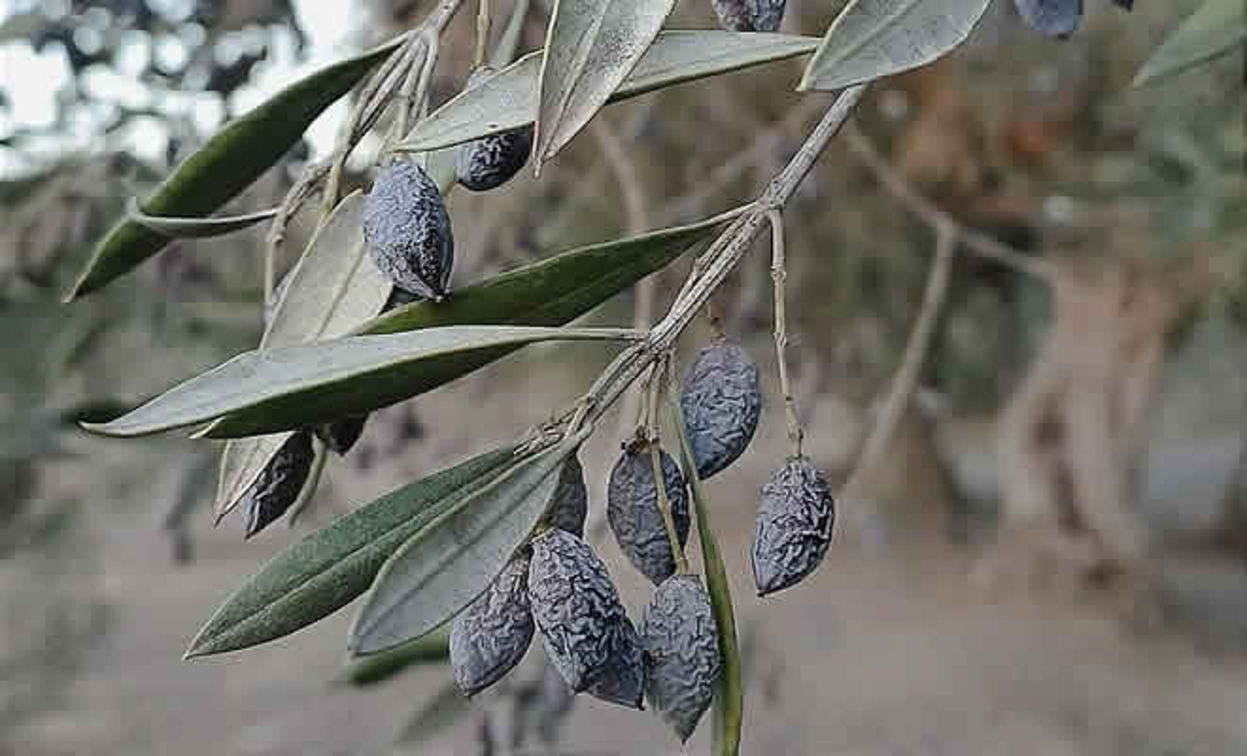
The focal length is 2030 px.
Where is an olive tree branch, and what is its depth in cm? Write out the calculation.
Position in the image: (717, 263)
Endpoints: (577, 426), (864, 85)
Apparent size = √((864 - 577)² + (426 - 85)²) = 446 px
Actual size ≈ 5.0 cm
Depth = focal length · actual size / apparent size = 2030 · 5.0 / 446 = 22.8 cm
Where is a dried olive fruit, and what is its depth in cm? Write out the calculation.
Position in the image: (681, 652)
Endpoints: (679, 575), (681, 739)
Apparent size = √((681 - 679)² + (739 - 575)²) = 164 px
Actual size ≈ 1.8 cm
Depth = focal length · actual size / apparent size = 2030 · 1.8 / 164 = 22.3 cm
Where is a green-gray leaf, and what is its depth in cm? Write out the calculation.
Position in the image: (329, 378)
Endpoints: (84, 424), (632, 333)
Apparent size = √((632 - 84)² + (424 - 333)²) = 556 px
Actual size ≈ 5.7 cm
Depth = focal length · actual size / apparent size = 2030 · 5.7 / 556 = 20.8 cm
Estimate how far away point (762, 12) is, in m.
0.240
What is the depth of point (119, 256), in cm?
26.4
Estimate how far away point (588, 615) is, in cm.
21.6
